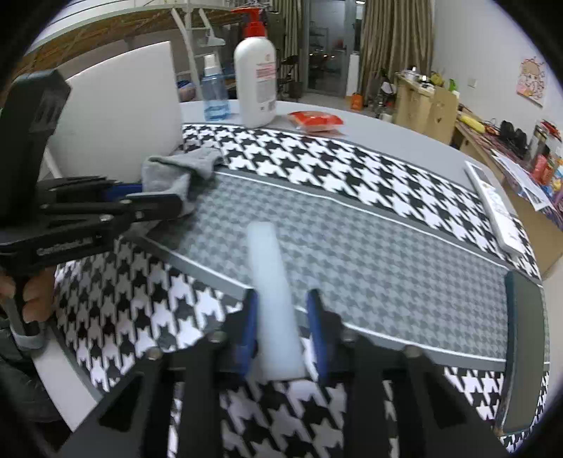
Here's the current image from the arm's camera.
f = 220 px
Say which is more distant from the camera: the surface at column 215, row 81 or the surface at column 206, row 153. Format: JSON
=> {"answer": "surface at column 215, row 81"}
Tell me how far into the scene the surface at column 174, row 206 sits, measured from the camera. (in cm) A rough figure will do. Format: JSON
=> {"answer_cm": 15}
Report the depth value at the surface at column 108, row 256. (in cm) A rough figure will do. Format: JSON
=> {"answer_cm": 15}
How far does the camera sit from the surface at column 265, row 335? (in cm) A rough figure will do. Format: JSON
=> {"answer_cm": 11}
